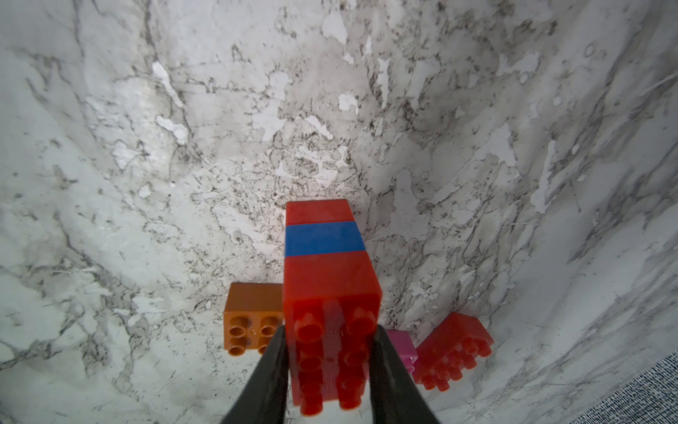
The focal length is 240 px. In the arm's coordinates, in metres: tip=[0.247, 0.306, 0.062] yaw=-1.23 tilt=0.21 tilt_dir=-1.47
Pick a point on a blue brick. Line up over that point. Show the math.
Blue brick: at (323, 239)
Where the gripper would land: (332, 341)
Offset right in the picture: about 0.000 m
Offset up in the picture: about 0.033 m
Picture right, in the arm's axes = (cos(yaw), sin(yaw)) = (cos(-1.23), sin(-1.23)) = (0.334, -0.942)
Picture up, in the arm's axes = (-sin(yaw), cos(yaw)) = (0.942, 0.334)
Move = offset right * picture right + offset up * picture up = 0.000 * (0.334, -0.942) + 0.033 * (0.942, 0.334) = (0.031, 0.011) m
New position = tip + move = (0.247, 0.306) + (0.031, 0.011) = (0.278, 0.317) m
Length of the move = sqrt(0.031^2 + 0.011^2) = 0.033 m
Already lined up (within 0.02 m)? 0.033 >= 0.02, so no
